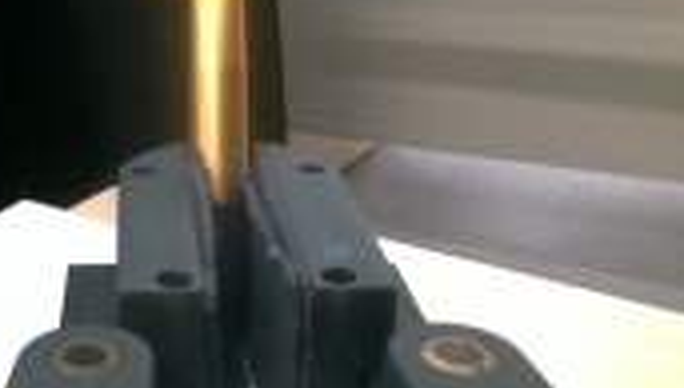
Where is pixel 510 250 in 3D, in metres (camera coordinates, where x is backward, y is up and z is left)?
(-1.801, -0.107, -0.311)

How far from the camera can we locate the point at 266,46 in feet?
4.479

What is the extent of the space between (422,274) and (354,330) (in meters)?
0.436

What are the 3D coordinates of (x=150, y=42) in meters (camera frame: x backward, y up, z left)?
(-1.508, 0.270, 0.340)

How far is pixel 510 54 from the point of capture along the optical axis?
60.34 inches

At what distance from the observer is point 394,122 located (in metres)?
1.704

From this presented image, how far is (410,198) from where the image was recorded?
203.6 cm

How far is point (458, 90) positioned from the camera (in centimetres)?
160.9

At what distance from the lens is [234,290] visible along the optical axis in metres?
0.094

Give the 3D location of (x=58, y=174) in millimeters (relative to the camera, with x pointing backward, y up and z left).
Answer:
(-1558, 36, 527)

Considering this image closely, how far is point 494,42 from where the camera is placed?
153.7cm

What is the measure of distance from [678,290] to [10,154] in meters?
1.173

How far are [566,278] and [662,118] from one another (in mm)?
361

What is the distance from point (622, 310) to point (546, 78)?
1.096 m

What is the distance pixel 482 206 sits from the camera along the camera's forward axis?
1952mm

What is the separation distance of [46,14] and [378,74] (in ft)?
2.058

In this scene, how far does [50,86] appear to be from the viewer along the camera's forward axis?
1.512m

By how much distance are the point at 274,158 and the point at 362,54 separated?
5.247 feet
